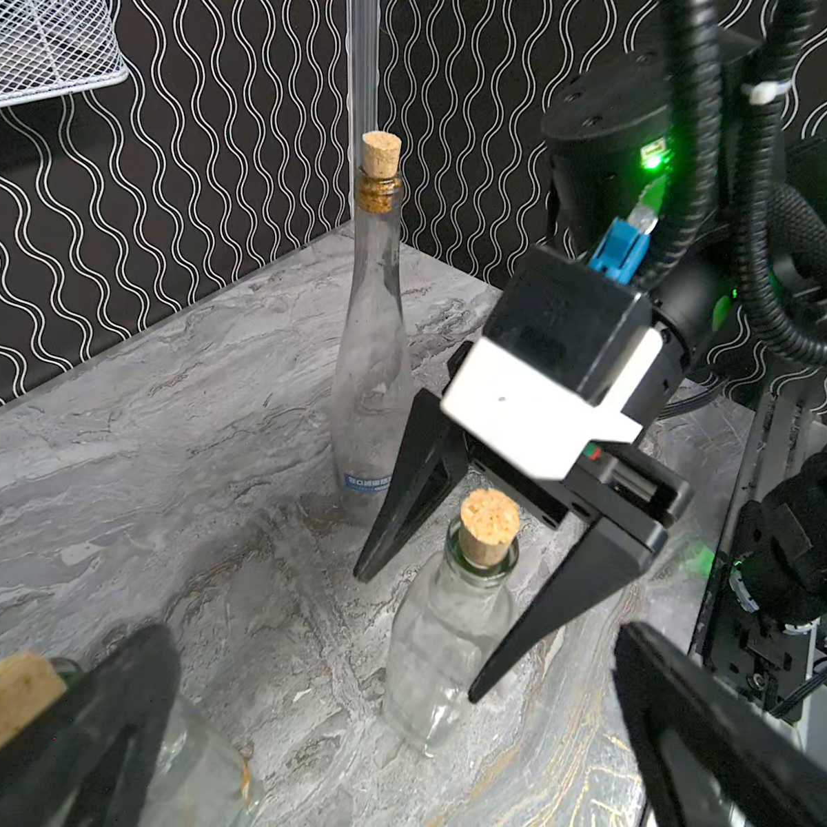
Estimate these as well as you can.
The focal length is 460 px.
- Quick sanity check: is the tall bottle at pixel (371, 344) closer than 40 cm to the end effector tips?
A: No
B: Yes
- B
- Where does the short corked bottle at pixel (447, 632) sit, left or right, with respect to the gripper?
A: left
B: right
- B
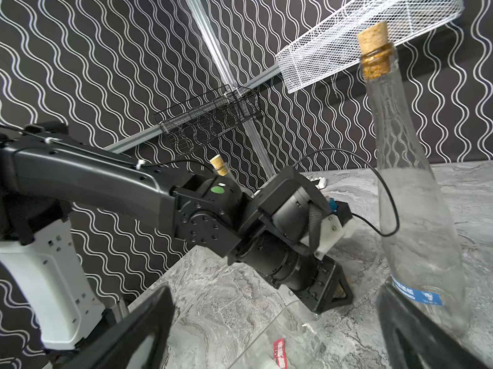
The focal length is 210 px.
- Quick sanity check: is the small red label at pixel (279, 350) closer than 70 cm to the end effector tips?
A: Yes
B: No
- A
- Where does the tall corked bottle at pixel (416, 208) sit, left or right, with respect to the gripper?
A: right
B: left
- A
